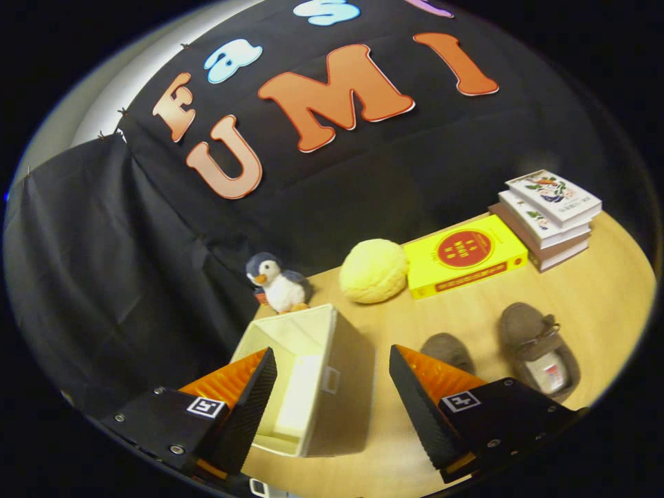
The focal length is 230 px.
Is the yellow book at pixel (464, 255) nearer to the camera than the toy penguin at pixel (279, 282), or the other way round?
yellow book

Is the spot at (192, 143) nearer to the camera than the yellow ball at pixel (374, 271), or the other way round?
yellow ball at pixel (374, 271)

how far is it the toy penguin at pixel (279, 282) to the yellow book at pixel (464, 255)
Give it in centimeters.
47.5

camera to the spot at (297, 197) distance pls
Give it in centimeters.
73.1

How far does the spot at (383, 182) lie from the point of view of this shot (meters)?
0.635

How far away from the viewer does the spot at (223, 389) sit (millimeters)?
81

